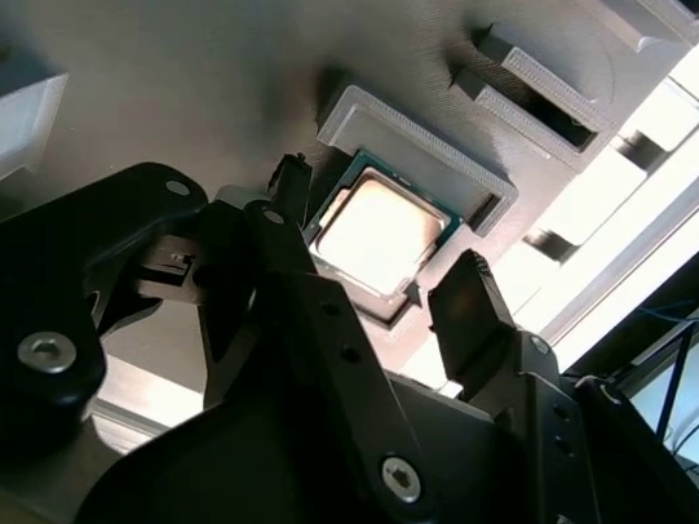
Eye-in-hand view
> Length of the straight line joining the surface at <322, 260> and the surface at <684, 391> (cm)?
131.5 cm
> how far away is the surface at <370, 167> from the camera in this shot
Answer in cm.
14.0 cm
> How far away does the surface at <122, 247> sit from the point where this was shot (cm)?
8.7 cm
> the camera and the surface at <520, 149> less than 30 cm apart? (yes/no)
yes
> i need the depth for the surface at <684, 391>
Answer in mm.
1173 mm
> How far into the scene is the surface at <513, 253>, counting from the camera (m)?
0.178 m
